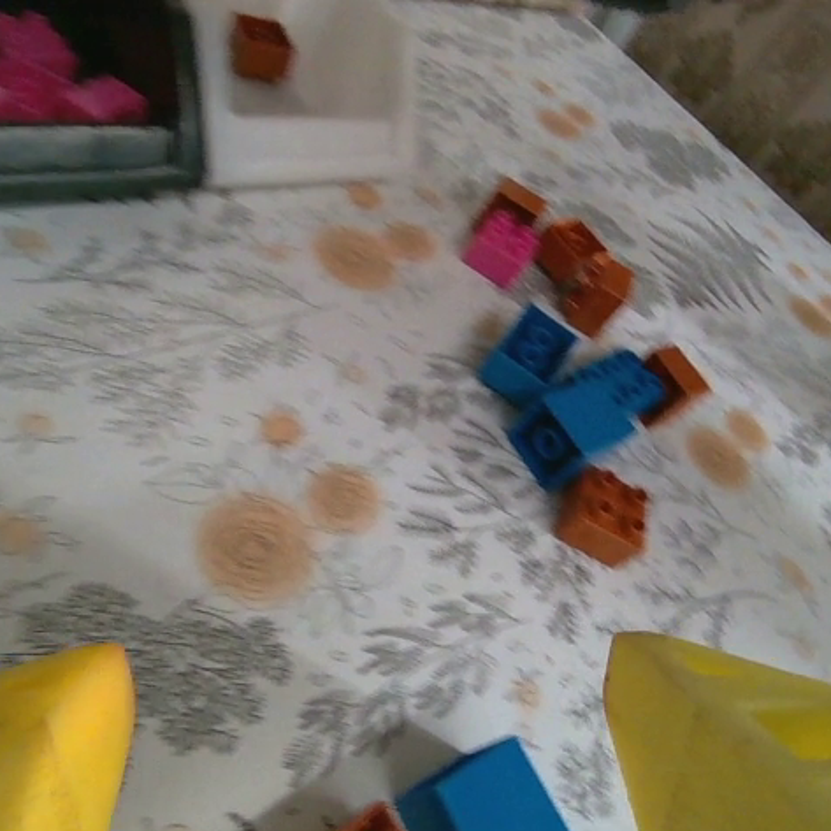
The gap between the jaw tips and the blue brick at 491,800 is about 0.12m.
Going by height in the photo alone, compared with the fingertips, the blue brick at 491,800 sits lower.
